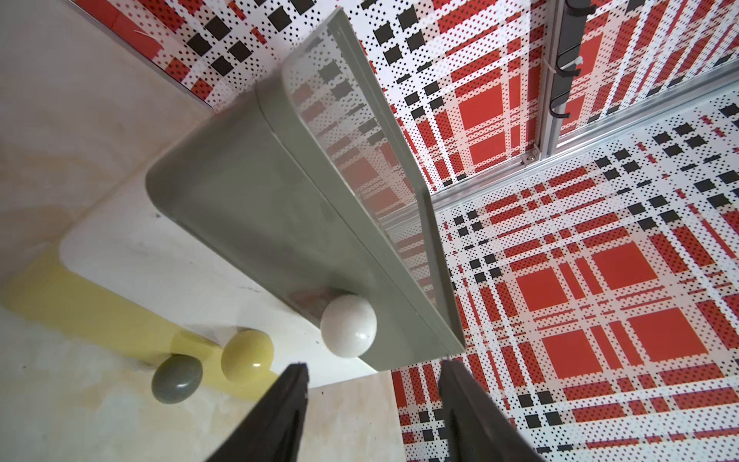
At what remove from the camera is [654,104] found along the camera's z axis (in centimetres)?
51.1

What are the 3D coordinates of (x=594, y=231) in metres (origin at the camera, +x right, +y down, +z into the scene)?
(0.437, 0.005, 0.513)

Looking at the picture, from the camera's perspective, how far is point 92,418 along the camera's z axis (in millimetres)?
163

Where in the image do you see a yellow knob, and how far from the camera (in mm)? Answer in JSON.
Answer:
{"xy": [247, 354], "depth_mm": 149}

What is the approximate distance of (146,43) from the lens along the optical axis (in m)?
0.299

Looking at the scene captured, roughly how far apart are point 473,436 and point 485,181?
61.0 centimetres

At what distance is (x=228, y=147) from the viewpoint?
8.0 cm

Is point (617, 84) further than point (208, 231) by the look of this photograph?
Yes

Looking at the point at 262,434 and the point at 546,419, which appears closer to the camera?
the point at 262,434

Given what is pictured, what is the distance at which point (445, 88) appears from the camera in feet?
1.373

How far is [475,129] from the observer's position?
19.78 inches

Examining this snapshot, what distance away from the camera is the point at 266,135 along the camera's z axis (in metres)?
0.077

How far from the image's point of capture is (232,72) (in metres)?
0.350

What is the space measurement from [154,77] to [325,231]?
327 mm

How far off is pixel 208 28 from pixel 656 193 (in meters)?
0.768

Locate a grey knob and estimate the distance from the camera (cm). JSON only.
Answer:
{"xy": [176, 378], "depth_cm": 17.1}

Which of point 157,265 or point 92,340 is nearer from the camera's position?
point 157,265

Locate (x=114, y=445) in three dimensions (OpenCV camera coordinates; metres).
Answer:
(-0.167, 0.131, 0.167)

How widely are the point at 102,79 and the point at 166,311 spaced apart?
235 millimetres
